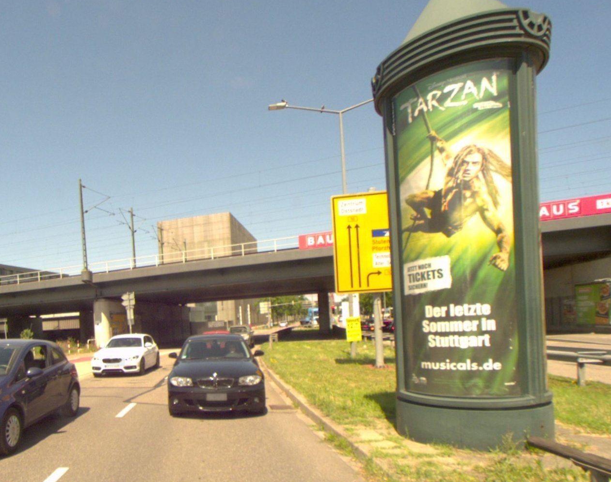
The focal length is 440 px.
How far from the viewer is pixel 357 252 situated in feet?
47.5

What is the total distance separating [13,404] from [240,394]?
366 centimetres

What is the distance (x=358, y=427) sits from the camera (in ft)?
20.6

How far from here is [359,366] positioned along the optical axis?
15279 mm

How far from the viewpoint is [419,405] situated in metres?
5.17

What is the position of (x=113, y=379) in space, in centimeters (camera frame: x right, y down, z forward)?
(-643, 453, 1350)

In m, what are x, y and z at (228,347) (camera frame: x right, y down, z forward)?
(-1.67, 2.28, 9.44)

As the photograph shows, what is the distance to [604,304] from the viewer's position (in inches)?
1243

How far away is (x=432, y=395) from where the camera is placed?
5.02 meters

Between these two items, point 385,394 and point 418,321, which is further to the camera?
point 385,394

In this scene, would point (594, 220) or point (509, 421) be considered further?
point (594, 220)

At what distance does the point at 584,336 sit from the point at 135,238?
3848 centimetres

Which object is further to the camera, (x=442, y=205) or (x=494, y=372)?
(x=442, y=205)

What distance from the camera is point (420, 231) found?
5.41 meters

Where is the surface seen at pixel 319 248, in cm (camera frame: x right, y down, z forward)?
(64, 57, 3316)

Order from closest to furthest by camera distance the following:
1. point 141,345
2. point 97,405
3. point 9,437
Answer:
point 9,437, point 97,405, point 141,345

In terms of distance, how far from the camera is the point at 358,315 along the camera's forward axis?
58.6 feet

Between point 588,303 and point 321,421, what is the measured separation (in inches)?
1231

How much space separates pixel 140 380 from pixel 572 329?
3150cm

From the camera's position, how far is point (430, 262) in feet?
17.3

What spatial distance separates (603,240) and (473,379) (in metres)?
31.1

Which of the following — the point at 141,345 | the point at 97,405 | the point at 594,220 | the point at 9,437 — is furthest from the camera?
the point at 594,220

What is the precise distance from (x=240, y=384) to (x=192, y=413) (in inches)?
43.2
